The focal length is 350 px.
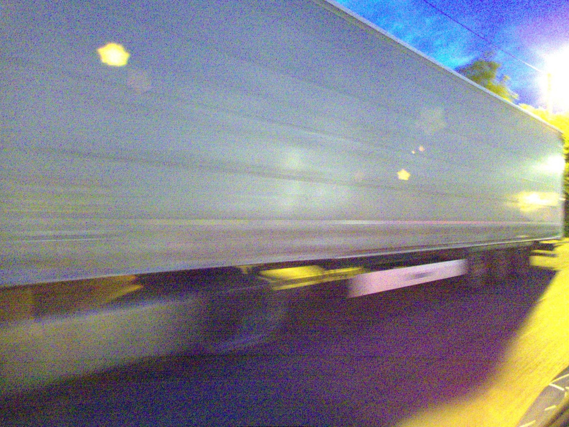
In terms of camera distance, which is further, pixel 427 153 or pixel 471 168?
pixel 471 168

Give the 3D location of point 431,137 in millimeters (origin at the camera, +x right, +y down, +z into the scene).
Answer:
(2413, -1201, 5835)

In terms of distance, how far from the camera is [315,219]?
4.10 metres

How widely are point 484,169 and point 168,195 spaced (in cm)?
638

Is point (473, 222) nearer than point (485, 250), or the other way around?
point (473, 222)

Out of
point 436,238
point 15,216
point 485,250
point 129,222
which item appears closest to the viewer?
point 15,216

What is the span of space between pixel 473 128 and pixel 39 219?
23.6 feet

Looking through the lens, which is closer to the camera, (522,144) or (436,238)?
(436,238)

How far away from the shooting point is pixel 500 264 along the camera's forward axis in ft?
25.9

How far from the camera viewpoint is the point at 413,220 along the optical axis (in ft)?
17.7

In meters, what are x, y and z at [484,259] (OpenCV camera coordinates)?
(4.10, 0.91, 7.36)

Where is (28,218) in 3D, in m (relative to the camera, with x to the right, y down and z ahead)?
(-1.72, 0.03, 2.34)

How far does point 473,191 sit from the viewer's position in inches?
268

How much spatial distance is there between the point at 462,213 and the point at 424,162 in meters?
1.55

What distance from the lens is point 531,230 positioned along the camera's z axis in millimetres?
8957

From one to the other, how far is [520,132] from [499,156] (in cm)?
157

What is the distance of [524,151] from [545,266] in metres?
3.85

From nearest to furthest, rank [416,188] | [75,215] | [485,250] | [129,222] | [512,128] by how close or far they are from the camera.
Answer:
[75,215] → [129,222] → [416,188] → [485,250] → [512,128]

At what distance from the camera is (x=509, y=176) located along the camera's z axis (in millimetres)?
8014

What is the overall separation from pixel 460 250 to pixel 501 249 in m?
1.75

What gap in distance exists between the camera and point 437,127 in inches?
235

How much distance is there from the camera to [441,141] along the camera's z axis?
237 inches

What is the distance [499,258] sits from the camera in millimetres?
7705
